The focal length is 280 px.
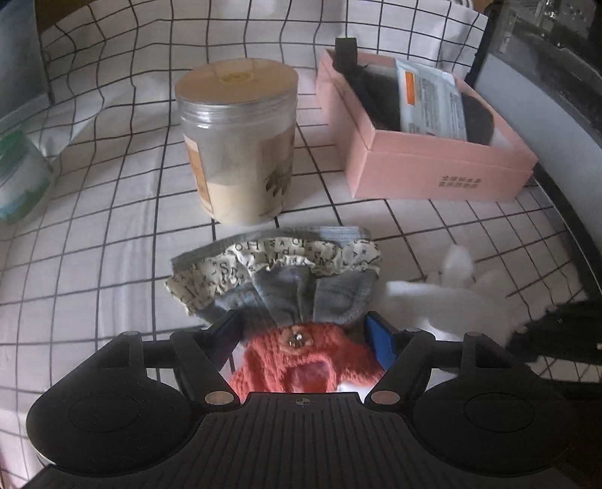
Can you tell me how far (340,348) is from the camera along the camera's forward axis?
0.126 m

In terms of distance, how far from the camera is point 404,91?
213mm

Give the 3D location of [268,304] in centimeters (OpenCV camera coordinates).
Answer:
(-1.8, 2.9, 14.5)

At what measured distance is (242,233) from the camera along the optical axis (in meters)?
0.201

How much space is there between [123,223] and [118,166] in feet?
0.273

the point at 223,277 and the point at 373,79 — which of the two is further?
the point at 373,79

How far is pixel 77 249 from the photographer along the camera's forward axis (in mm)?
179

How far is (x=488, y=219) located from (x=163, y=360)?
0.949 ft

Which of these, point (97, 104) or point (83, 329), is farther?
point (97, 104)

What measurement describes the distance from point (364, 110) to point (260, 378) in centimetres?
18.7

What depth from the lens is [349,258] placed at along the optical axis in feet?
0.564

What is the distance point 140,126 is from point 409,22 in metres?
0.381

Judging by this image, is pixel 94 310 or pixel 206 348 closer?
pixel 206 348

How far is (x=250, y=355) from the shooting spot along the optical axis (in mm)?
126

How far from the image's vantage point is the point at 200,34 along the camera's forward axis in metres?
0.248

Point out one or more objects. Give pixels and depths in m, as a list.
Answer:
- pink box (425, 143): 0.183 m
- doll (301, 301): 0.147 m
- tall jar (238, 140): 0.141 m

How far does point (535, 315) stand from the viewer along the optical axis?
0.180 metres

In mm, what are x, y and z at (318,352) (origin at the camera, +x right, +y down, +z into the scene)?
(8, 48, 124)
